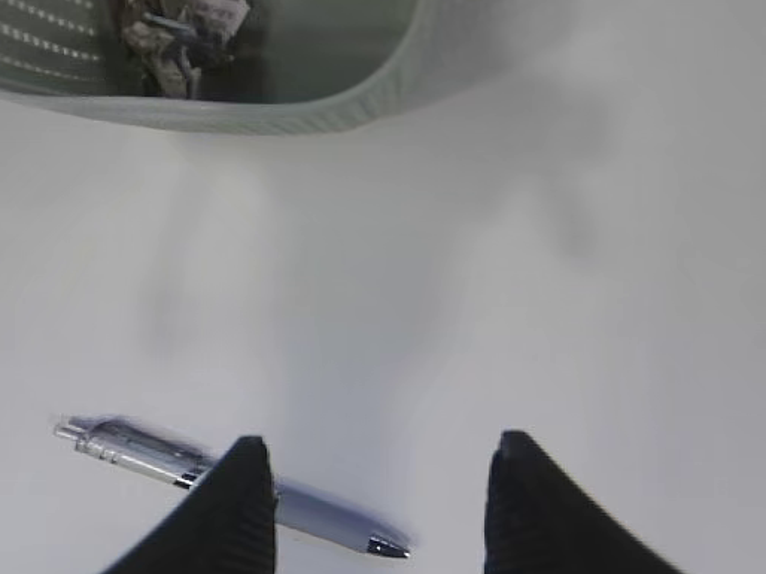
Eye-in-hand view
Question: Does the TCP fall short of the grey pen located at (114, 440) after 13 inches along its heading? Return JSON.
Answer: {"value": false}

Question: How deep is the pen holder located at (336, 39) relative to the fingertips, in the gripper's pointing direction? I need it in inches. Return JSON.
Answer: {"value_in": 8.0}

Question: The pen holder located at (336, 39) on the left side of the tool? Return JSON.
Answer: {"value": true}

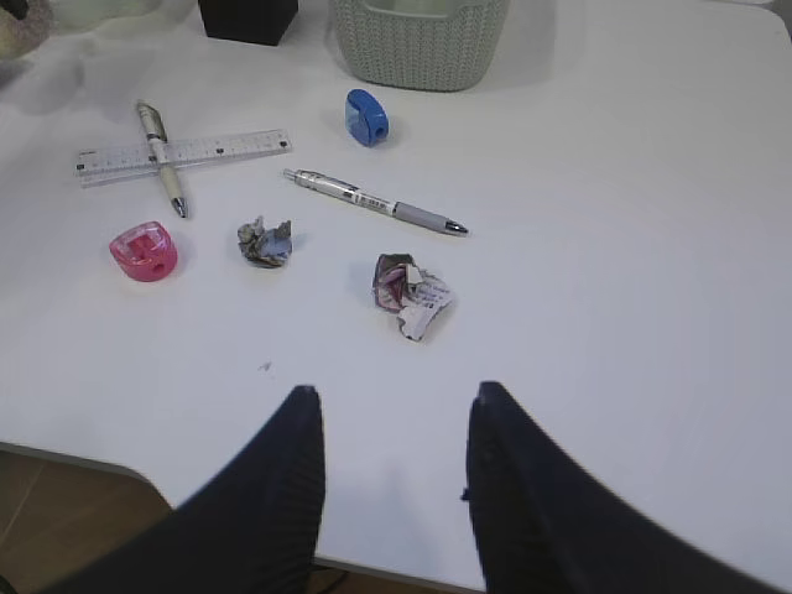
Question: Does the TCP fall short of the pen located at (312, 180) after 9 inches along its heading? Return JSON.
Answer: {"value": true}

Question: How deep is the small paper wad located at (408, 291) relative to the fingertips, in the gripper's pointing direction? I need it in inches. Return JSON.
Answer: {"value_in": 9.8}

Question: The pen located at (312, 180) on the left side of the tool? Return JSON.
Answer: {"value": true}

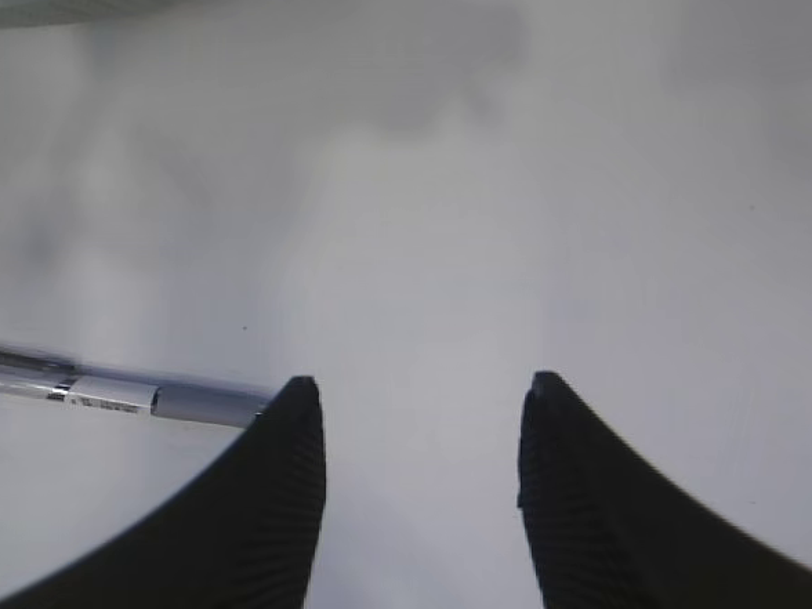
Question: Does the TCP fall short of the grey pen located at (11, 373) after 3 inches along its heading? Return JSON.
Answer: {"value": true}

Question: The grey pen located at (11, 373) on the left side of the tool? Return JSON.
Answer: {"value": true}

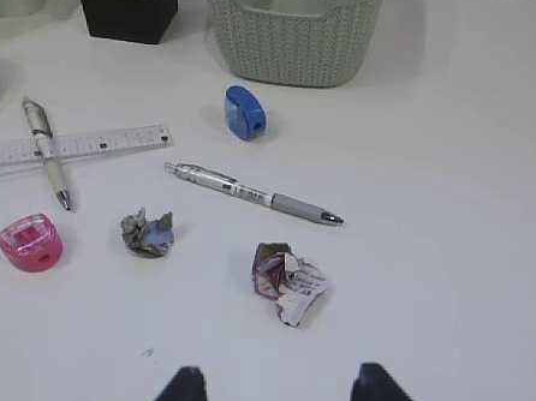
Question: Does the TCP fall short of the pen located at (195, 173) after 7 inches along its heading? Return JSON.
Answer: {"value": true}

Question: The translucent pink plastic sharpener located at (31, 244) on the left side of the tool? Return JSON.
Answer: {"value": true}

